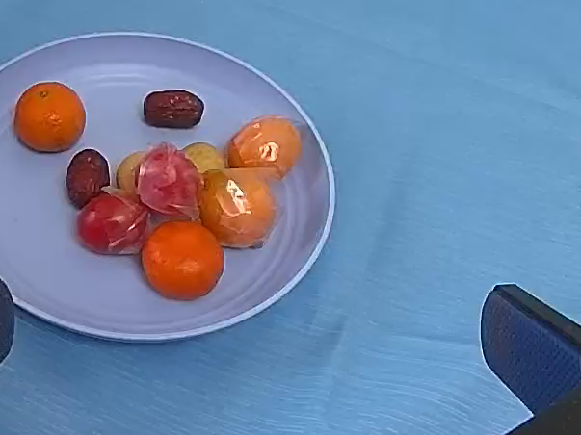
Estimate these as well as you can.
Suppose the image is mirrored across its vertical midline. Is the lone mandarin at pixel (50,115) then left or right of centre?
right
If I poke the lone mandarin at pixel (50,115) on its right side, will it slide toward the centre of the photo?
no
